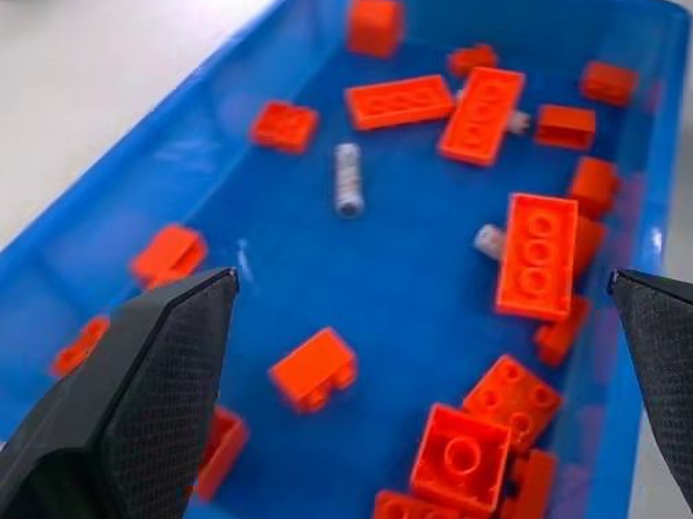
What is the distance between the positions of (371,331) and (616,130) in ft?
0.640

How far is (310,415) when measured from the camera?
0.735ft

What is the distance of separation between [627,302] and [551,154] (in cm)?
23.1

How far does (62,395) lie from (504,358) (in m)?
0.189

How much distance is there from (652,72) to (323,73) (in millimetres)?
202

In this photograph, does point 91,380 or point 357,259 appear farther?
point 357,259

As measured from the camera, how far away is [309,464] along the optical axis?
0.696 ft

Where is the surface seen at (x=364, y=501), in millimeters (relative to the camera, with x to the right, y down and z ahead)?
(7, 91, 204)

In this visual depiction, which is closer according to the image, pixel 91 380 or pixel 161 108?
pixel 91 380

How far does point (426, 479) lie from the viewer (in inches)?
7.57

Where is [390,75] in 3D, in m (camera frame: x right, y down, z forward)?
(0.030, -0.124, 0.360)

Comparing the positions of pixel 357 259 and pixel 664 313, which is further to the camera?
pixel 357 259

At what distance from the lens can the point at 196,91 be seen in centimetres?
27.2

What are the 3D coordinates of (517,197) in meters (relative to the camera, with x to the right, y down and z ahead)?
(0.081, -0.029, 0.254)

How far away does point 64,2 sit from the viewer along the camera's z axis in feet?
1.513

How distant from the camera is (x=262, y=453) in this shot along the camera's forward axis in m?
0.215

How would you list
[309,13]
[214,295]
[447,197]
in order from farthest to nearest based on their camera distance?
[309,13], [447,197], [214,295]

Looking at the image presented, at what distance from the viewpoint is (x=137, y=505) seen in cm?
6.4

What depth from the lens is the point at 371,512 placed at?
201 mm

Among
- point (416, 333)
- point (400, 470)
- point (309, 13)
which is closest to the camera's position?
point (400, 470)

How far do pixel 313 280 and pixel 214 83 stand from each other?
115mm

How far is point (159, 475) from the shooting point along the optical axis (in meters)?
0.069

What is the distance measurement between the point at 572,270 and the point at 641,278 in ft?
0.525
